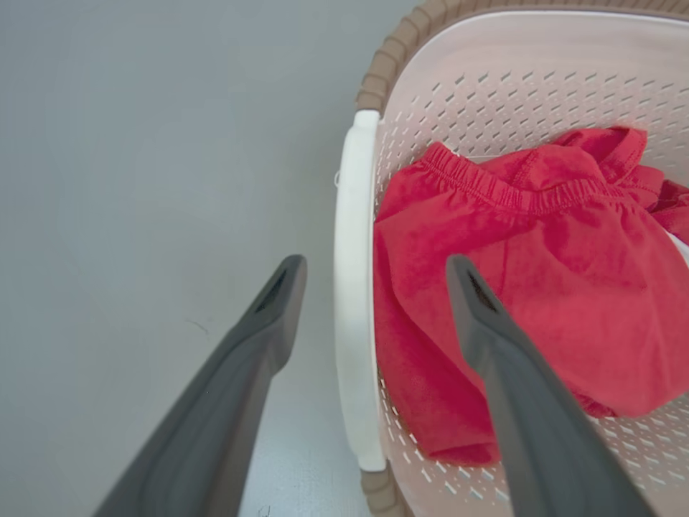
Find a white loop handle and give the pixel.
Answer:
(353, 288)

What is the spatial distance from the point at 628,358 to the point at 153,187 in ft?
0.96

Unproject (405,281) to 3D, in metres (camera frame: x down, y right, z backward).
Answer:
(0.012, 0.031, -0.178)

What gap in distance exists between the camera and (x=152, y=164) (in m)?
0.24

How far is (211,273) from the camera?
0.788ft

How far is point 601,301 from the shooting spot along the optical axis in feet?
0.49

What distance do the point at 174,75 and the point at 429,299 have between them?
23.3cm

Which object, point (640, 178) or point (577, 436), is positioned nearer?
point (577, 436)

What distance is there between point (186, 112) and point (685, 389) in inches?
13.30

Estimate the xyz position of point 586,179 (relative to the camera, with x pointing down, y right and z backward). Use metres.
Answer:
(-0.044, 0.134, -0.183)

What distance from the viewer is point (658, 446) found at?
0.18 meters

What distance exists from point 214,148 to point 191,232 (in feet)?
0.20

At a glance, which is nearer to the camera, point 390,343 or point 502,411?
point 502,411

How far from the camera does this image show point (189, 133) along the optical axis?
246 mm

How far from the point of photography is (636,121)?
0.19 meters

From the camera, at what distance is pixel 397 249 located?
0.601 ft

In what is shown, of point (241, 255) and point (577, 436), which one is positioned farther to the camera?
point (241, 255)

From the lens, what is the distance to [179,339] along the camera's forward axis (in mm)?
234
